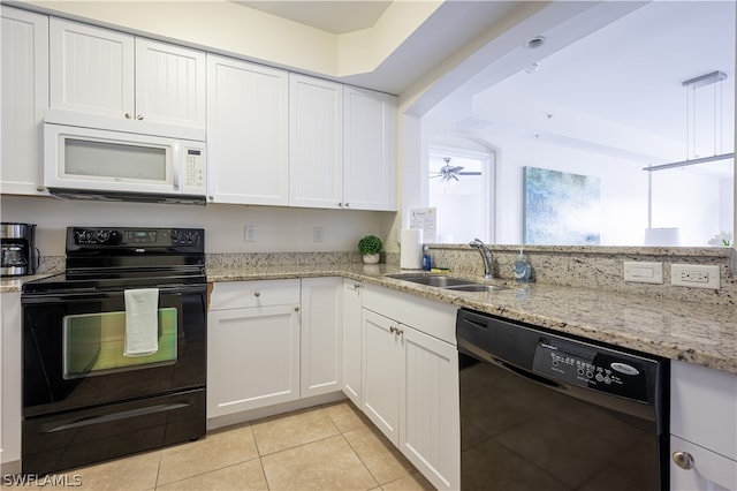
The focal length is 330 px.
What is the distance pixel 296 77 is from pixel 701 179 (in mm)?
7738

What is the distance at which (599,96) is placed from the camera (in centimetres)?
348

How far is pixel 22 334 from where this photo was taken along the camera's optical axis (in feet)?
4.88

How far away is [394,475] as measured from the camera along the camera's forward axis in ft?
5.11

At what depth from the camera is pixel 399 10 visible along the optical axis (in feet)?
6.44

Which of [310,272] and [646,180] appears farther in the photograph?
[646,180]

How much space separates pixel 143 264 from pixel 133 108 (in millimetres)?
925

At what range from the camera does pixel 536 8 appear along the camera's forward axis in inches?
60.2

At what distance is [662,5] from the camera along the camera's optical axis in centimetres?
206

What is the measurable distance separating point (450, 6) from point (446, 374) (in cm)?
169

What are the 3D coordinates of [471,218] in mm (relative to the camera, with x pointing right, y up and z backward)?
(1564, 411, -5051)

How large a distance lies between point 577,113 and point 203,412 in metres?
4.78

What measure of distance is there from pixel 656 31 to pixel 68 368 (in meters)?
4.12

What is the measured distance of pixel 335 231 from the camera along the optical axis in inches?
110

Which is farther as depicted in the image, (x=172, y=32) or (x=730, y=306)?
(x=172, y=32)

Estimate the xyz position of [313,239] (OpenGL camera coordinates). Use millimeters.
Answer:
(-446, 52, -2717)

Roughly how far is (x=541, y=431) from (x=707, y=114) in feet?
16.9

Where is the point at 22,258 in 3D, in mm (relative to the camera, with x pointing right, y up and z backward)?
(-1807, -69, -1738)

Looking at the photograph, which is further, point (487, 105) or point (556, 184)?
point (556, 184)

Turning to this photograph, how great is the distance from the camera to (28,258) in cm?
177

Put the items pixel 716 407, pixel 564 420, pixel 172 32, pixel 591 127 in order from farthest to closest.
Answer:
pixel 591 127 > pixel 172 32 > pixel 564 420 > pixel 716 407

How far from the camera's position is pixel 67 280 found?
1585 millimetres

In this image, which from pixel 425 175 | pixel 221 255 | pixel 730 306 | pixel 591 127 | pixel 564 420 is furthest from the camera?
pixel 591 127
